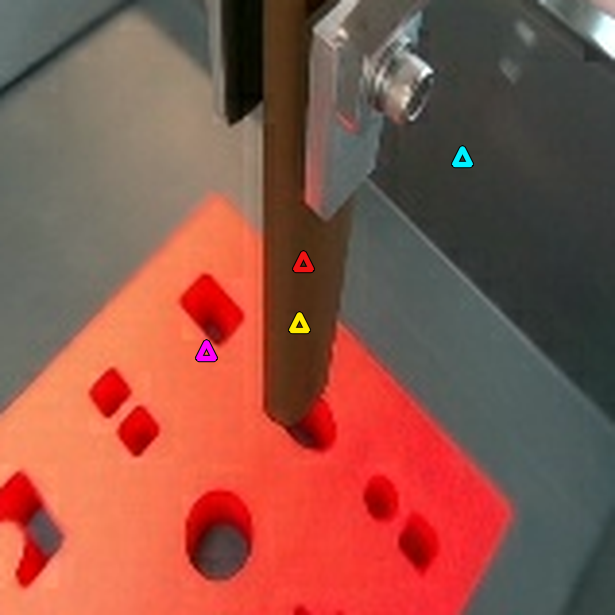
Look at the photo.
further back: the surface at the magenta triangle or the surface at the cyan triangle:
The surface at the cyan triangle
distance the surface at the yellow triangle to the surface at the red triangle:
2.7 centimetres
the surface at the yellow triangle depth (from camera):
20.7 centimetres
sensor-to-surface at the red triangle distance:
18.4 centimetres
